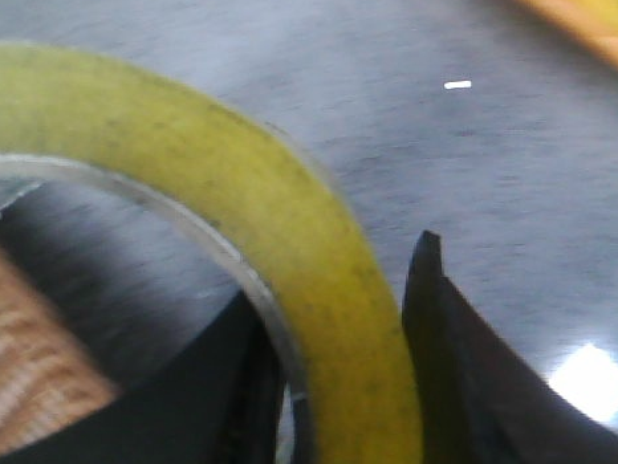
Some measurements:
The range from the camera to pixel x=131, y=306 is 30.2 cm.
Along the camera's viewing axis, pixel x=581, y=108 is 27.0 cm out.
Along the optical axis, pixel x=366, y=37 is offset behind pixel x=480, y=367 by 21.0 cm.
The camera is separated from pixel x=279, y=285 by 9.1 cm.
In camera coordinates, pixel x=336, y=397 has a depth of 9.4 cm.
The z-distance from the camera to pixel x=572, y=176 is 26.8 cm.
